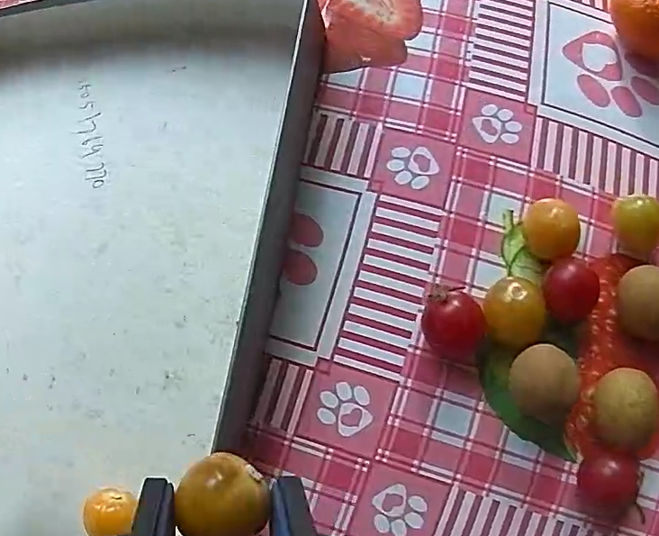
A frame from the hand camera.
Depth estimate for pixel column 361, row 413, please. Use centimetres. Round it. approx. 19cm
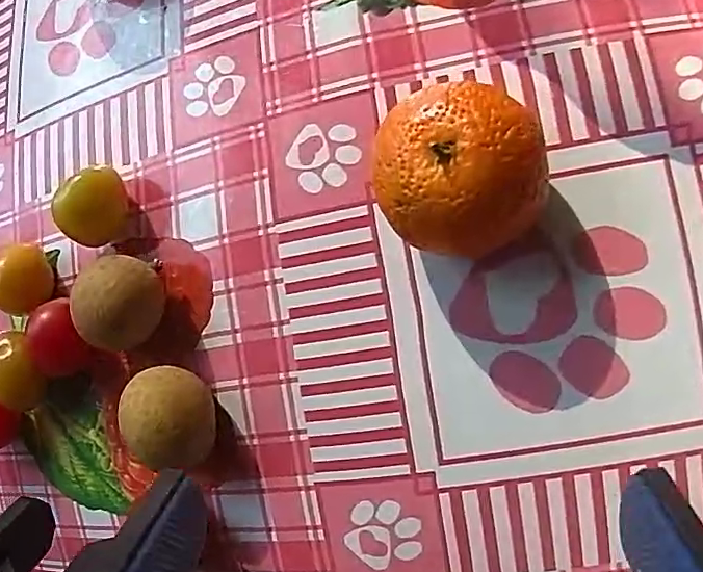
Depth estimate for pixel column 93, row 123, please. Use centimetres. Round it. approx. 18cm
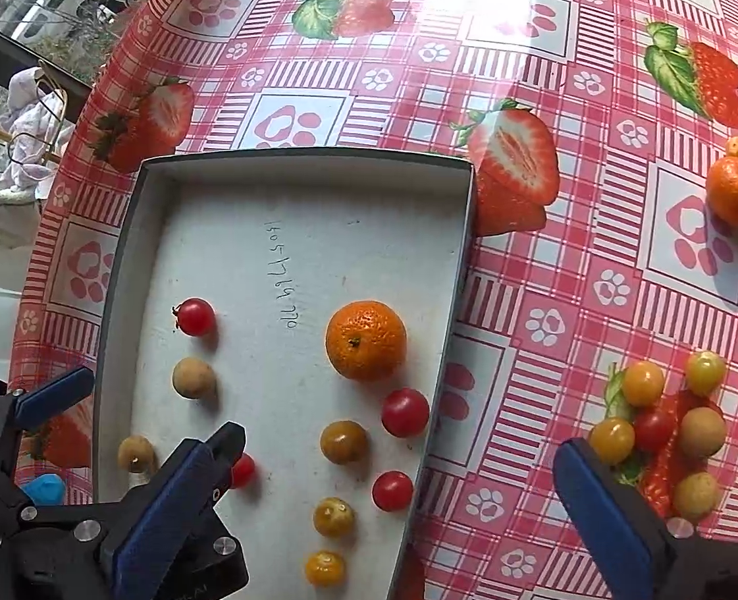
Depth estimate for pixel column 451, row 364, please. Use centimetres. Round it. approx. 19cm
